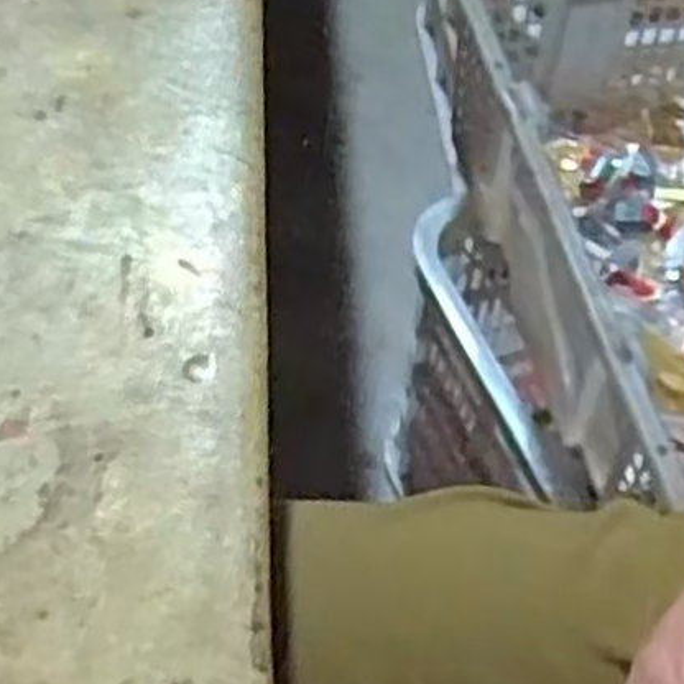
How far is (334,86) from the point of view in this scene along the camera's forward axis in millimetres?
1275

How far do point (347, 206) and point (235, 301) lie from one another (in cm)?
92.8

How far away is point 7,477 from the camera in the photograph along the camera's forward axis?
0.288 m

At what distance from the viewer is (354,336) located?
45.63 inches

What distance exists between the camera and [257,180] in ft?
1.122

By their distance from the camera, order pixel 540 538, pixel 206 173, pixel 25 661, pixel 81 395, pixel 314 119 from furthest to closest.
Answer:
pixel 314 119 > pixel 540 538 > pixel 206 173 > pixel 81 395 > pixel 25 661

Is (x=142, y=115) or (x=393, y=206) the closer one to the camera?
(x=142, y=115)

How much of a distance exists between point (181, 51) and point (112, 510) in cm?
15.0

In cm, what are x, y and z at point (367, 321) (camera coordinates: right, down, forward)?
(2.4, -2.0, 118.0)

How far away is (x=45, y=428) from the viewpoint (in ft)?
0.967

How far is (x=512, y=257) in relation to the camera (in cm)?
86.0

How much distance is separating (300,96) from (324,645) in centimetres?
94.1

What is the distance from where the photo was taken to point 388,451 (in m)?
1.119

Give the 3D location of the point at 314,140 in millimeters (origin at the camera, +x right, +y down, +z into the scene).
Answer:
(-28, -206, 1227)

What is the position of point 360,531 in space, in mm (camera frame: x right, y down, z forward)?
(6, 62, 401)

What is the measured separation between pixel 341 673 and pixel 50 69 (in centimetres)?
19.8

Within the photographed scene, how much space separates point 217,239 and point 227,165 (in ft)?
0.087

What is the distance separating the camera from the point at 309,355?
1.118m

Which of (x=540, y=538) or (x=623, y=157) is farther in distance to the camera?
(x=623, y=157)

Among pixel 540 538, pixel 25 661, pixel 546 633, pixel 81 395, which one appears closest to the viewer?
pixel 25 661

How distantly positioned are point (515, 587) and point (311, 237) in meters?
0.816

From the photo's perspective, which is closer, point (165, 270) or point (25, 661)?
point (25, 661)

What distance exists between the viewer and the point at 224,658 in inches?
10.54
